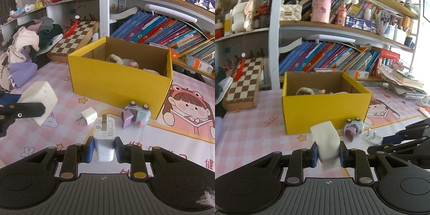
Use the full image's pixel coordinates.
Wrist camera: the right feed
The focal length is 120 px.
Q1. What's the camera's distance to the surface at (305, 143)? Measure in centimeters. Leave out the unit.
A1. 30.9

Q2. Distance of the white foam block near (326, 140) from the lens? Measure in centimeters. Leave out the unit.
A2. 13.5

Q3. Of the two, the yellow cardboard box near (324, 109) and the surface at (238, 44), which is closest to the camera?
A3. yellow cardboard box near (324, 109)

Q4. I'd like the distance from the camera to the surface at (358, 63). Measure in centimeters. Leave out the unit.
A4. 72.4

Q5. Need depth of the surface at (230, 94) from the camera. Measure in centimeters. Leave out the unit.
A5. 38.8

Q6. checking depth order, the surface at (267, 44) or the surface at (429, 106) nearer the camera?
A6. surface at (429, 106)

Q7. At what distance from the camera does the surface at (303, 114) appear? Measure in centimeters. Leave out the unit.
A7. 30.5

